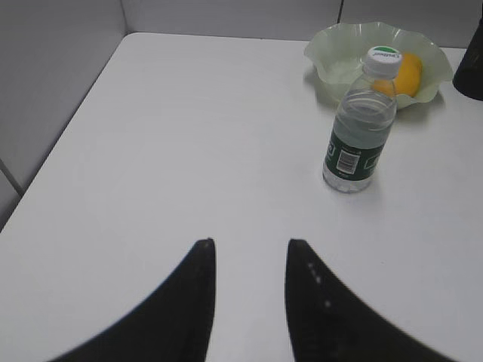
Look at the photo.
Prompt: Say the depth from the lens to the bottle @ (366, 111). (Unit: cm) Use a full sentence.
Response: Seen from the camera, the bottle @ (366, 111) lies at a depth of 37.1 cm.

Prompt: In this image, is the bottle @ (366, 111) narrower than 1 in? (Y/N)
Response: N

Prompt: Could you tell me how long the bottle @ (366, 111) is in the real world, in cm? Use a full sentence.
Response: Based on the photo, the length of the bottle @ (366, 111) is estimated at 17.1 cm.

